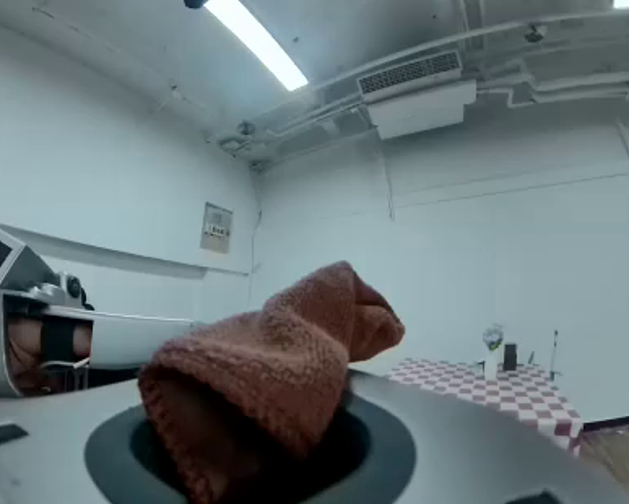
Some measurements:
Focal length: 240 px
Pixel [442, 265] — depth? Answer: 2.18 m
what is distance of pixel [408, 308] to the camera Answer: 2.26 m
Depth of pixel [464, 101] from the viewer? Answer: 1.82 m
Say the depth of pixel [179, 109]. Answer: 2.15 m
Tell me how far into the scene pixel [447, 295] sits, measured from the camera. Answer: 2.12 m
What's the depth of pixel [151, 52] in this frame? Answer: 1.44 m
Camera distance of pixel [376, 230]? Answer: 2.54 m
